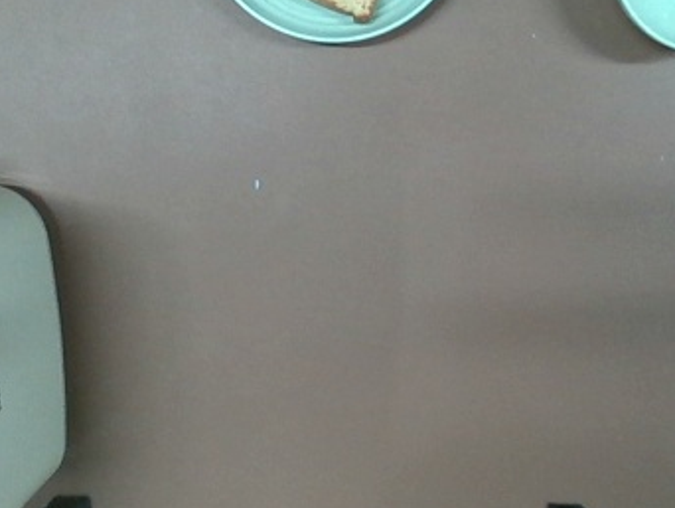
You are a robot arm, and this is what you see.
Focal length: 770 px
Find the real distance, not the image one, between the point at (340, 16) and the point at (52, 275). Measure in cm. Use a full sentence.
A straight line from the point at (340, 16) to the point at (52, 275) would be 29.6 centimeters long.

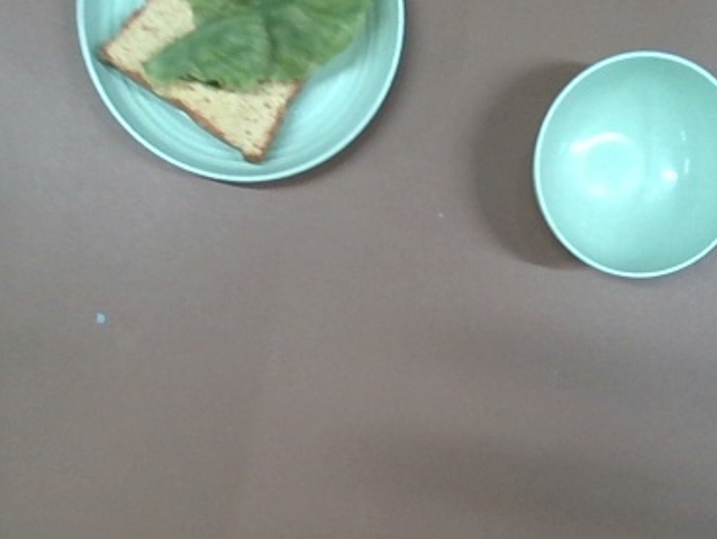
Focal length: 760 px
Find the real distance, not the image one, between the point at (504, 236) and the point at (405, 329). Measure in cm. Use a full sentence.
A straight line from the point at (504, 236) to the point at (405, 329) would be 9.1 centimeters long.

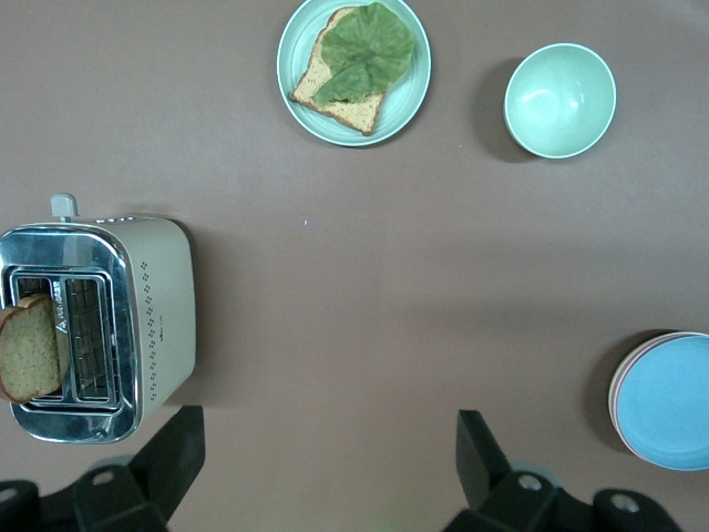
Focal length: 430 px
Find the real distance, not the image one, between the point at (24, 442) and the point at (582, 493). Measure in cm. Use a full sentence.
A straight line from the point at (24, 442) to the point at (582, 493) would be 88.2 centimeters long.

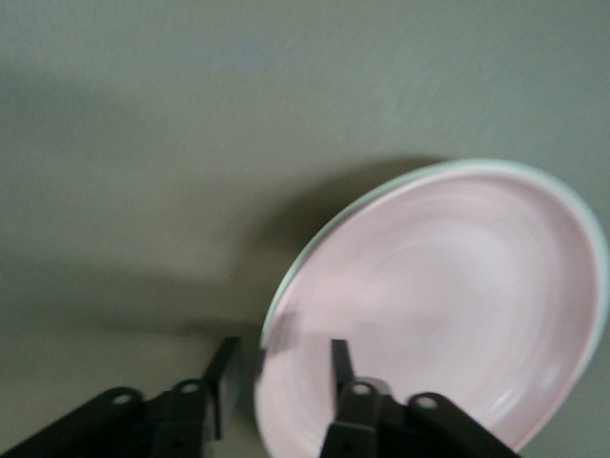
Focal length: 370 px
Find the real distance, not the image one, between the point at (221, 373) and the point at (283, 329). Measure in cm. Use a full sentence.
A straight line from the point at (221, 373) to the point at (283, 329) would be 5.2 centimeters long.

